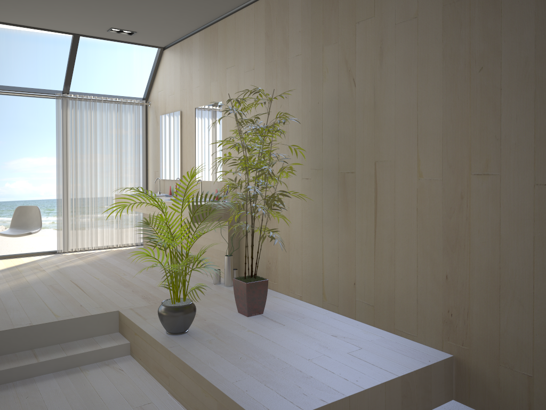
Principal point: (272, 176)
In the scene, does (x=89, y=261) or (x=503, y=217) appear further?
(x=89, y=261)

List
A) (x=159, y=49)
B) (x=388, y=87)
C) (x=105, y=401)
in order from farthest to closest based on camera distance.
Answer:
(x=159, y=49) > (x=388, y=87) > (x=105, y=401)

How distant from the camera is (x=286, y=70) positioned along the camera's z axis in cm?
415

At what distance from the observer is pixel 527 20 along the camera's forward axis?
2.45 meters

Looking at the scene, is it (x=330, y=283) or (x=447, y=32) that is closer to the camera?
(x=447, y=32)

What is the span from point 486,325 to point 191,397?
171cm

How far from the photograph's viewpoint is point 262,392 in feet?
7.73

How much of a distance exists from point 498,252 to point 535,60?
3.39 ft

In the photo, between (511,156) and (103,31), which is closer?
(511,156)

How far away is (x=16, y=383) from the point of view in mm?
3044

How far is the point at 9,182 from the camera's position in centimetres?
1488

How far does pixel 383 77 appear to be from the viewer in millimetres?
3245

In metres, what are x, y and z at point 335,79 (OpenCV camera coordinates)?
(0.48, -0.75, 3.64)

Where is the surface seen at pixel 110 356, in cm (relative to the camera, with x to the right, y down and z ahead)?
(-118, 130, 342)

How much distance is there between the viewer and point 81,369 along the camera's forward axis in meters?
3.26

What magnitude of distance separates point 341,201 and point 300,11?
1.65 m

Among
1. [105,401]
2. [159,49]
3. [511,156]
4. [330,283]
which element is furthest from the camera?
[159,49]

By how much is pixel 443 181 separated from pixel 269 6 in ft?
7.96

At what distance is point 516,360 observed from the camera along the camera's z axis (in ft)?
8.26

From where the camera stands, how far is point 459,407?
8.97 ft

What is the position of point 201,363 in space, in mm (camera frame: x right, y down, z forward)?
(-409, 1071, 2713)

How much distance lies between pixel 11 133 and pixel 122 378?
1409 cm

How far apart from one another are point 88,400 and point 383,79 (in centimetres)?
276
